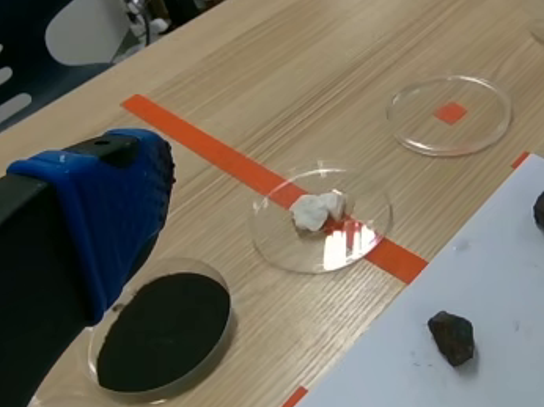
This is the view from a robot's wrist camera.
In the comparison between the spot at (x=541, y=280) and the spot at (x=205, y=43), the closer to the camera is the spot at (x=541, y=280).
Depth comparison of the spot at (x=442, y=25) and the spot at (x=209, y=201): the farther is the spot at (x=442, y=25).
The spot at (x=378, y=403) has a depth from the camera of 30.9 cm.
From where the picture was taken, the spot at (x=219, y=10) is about 64.4 cm away.
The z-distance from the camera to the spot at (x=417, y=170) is 41.6 cm.
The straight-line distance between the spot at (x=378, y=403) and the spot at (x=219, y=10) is 46.3 cm.
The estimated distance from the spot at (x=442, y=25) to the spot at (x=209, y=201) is 26.9 cm.
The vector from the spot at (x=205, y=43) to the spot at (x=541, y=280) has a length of 39.7 cm.
